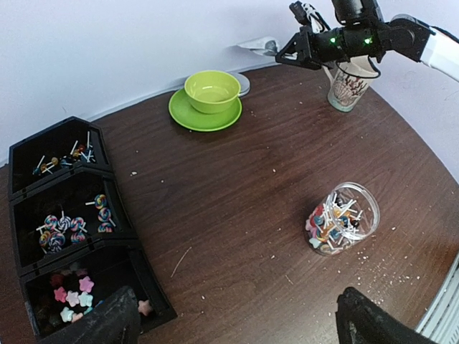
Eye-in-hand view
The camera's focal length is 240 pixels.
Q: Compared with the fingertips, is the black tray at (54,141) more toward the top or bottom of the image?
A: top
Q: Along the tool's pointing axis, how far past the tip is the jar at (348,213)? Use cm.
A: 23.4 centimeters
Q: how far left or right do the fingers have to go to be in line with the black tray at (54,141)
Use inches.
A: 13.2 inches left
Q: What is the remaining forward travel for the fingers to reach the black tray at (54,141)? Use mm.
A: 285 millimeters
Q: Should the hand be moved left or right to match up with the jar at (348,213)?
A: right
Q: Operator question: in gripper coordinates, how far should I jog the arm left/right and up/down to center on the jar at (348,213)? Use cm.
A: 17.2 centimeters right / 10.4 centimeters down
